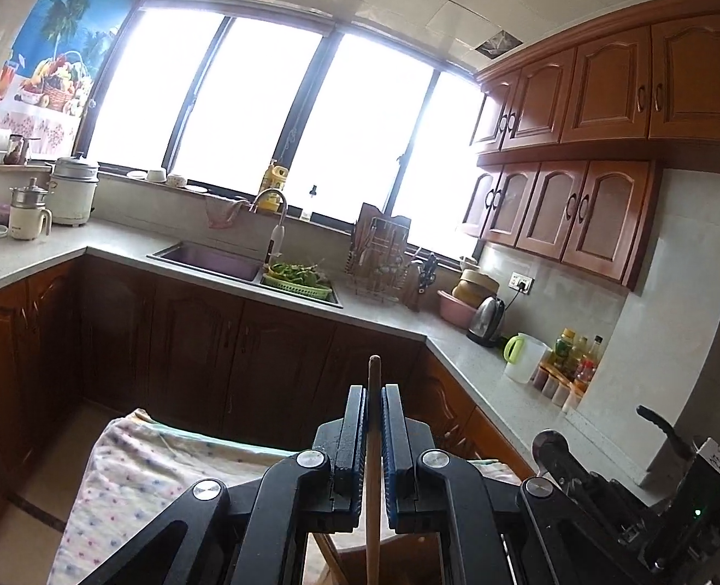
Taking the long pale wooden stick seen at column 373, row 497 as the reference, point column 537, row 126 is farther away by 103 cm.
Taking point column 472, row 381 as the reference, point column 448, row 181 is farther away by 97 cm.
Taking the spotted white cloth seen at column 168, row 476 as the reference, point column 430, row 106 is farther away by 145 cm.
